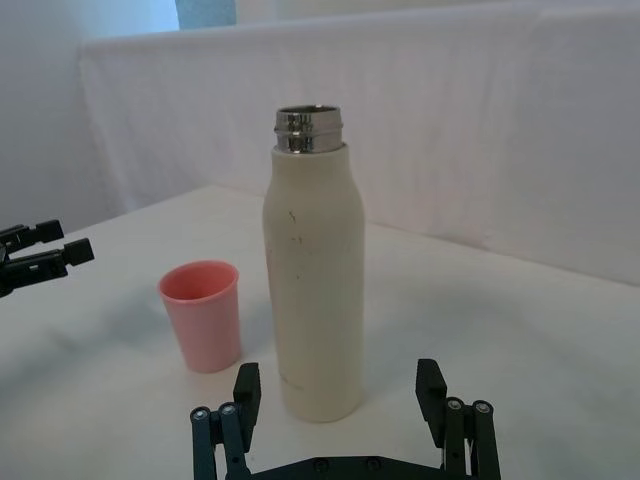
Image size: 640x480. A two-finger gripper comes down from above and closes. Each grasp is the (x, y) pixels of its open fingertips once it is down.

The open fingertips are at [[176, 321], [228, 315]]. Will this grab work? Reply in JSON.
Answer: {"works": false, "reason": "too_narrow"}

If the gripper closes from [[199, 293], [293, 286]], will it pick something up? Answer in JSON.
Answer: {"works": false, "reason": "finger_hits_object"}

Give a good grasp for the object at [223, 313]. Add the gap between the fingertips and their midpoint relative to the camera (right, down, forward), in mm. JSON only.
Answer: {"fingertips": [[151, 320], [253, 297]], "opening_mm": 89, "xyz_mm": [-106, 55, 351]}

